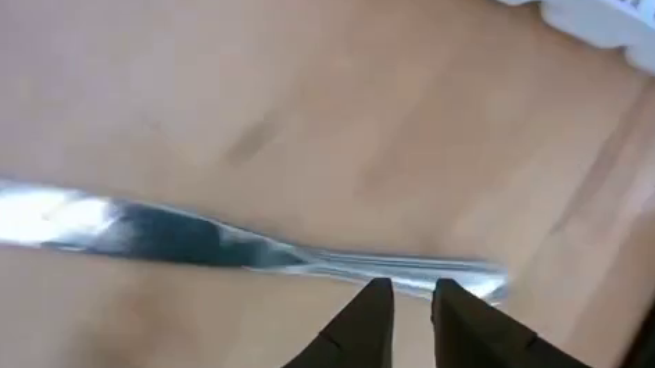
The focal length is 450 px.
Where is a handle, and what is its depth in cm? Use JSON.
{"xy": [412, 271], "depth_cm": 19.4}
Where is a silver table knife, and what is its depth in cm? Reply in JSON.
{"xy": [9, 213], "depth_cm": 13.6}
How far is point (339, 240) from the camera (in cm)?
18.0
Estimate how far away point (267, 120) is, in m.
0.166
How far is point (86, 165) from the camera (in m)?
0.144
